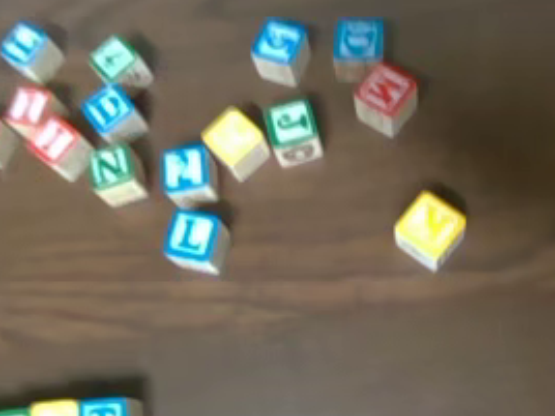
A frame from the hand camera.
If the photo is flipped horizontally, on which side of the yellow block at pixel (x=52, y=414) would the cube at pixel (x=429, y=228) appear: right or left?
left

Seen from the camera, in which direction would pushing the blue block at pixel (x=282, y=38) sideways never bring it nearer to the cube at pixel (x=429, y=228): right or left?
left

Which way would you flick the yellow block at pixel (x=52, y=414), left or right from the camera's view, to widen its gap to the blue block at pixel (x=282, y=38)?
left

